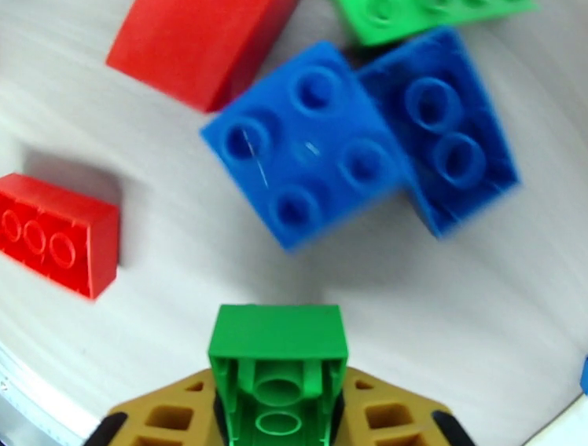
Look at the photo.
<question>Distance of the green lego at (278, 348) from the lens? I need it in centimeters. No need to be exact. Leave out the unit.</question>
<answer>7</answer>
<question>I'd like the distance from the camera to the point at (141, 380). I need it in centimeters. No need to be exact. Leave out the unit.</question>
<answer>14</answer>
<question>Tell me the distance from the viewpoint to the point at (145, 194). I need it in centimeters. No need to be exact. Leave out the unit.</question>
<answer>11</answer>
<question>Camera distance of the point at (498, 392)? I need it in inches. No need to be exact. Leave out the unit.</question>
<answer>5</answer>
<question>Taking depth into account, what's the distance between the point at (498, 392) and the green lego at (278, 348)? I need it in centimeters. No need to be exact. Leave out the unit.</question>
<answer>15</answer>
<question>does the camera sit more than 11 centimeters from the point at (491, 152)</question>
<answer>no</answer>
